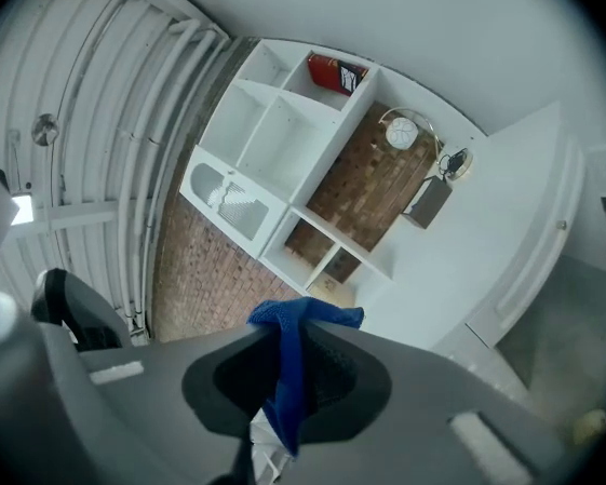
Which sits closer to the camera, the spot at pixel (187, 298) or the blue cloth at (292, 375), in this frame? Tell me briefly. Closer: the blue cloth at (292, 375)
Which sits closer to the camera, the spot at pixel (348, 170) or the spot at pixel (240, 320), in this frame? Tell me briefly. Closer: the spot at pixel (348, 170)
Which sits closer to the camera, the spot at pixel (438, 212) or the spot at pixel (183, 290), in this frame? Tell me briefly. Closer: the spot at pixel (438, 212)
